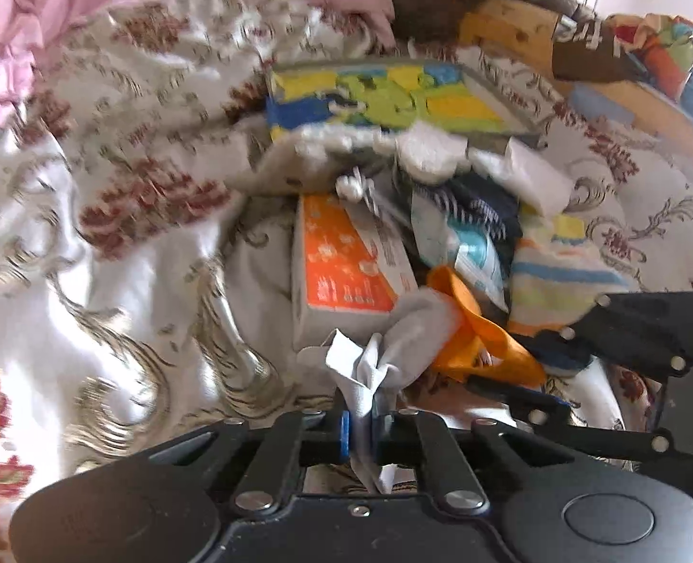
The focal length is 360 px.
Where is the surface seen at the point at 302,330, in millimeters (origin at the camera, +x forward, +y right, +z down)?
(204, -25, 28)

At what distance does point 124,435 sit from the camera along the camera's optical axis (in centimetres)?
15.3

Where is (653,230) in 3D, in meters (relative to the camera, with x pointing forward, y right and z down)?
(0.327, 0.385, -0.076)

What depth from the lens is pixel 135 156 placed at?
356 millimetres

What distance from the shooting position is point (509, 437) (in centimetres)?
8.1

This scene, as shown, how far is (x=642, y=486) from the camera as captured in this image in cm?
4.5

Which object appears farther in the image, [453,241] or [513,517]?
[453,241]

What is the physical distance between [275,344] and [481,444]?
15.6cm

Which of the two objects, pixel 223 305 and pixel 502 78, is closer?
pixel 223 305

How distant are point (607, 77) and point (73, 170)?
2.672 ft

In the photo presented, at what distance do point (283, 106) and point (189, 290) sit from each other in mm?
336

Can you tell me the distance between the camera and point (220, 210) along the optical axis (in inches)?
11.59

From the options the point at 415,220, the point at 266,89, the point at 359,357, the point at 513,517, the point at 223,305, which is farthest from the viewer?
the point at 266,89

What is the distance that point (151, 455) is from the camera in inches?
2.70

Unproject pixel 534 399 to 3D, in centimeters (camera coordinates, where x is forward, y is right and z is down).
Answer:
(14.9, 9.1, 5.5)

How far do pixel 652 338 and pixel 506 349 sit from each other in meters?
0.078

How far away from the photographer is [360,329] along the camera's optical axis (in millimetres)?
209

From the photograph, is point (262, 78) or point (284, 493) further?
point (262, 78)

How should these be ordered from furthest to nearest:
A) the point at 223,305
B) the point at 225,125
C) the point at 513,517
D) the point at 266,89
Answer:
the point at 266,89 > the point at 225,125 > the point at 223,305 > the point at 513,517

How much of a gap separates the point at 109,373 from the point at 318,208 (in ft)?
0.594

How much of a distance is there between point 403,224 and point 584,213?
232 mm

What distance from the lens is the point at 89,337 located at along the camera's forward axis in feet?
0.564

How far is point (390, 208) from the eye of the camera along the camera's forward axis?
0.257 m
